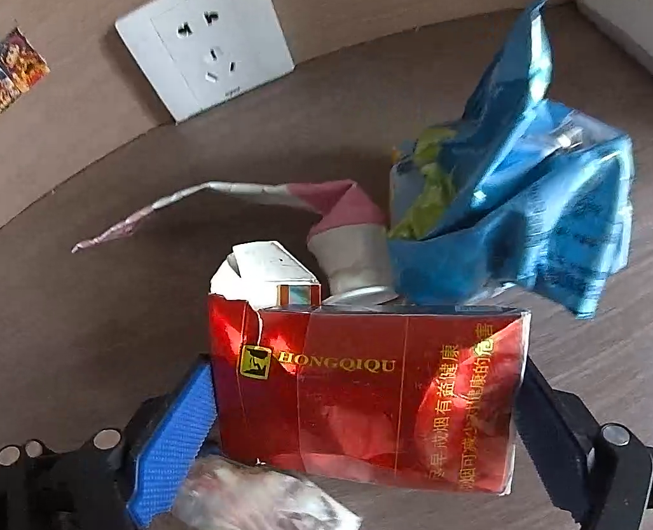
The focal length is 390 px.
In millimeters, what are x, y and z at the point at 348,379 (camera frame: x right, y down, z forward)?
(5, 29, 95)

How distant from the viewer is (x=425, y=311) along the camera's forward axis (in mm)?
101

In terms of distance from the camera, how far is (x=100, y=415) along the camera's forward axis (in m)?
0.16

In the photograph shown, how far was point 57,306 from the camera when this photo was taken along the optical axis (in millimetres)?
196

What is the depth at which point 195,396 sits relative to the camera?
9.6cm

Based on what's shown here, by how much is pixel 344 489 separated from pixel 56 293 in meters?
0.20

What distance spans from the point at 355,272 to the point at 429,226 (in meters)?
0.03

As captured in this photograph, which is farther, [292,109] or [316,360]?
[292,109]

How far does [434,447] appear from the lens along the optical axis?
8.9 cm

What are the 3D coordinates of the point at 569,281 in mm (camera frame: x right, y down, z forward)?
(68, 5, 95)

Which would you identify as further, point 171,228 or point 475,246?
point 171,228

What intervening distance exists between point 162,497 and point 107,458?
1.5cm

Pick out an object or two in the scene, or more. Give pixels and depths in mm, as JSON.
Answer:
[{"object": "blue snack bag", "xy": [515, 208], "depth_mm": 89}, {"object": "red cigarette carton", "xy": [369, 392], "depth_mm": 94}, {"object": "small white box", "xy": [267, 271], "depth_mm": 114}, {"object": "white wall socket", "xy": [206, 36], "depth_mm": 189}, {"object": "brown wooden desk", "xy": [648, 411], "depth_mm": 102}]

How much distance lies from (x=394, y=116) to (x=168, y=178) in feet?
0.44

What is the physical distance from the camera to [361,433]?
0.307 feet

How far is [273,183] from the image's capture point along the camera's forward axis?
19.0cm

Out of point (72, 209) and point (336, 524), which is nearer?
point (336, 524)

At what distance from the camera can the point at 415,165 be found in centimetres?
12.0
